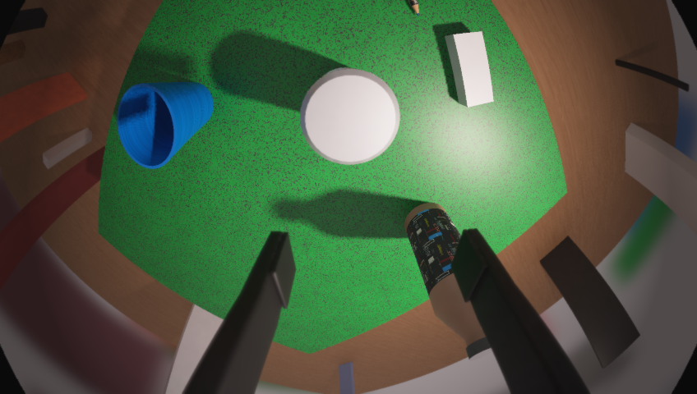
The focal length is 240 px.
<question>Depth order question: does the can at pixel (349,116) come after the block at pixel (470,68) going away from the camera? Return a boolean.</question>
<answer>False</answer>
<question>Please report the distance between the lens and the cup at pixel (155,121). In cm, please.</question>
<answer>Depth: 19.8 cm.</answer>
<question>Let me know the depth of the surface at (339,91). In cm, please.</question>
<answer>Around 13.4 cm.</answer>
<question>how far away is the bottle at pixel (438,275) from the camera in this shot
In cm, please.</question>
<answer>About 23.4 cm from the camera.</answer>
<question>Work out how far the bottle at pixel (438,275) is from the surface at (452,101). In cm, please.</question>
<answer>Around 20.6 cm, point to point.</answer>
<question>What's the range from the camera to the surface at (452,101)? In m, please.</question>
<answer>Maybe 0.253 m.</answer>
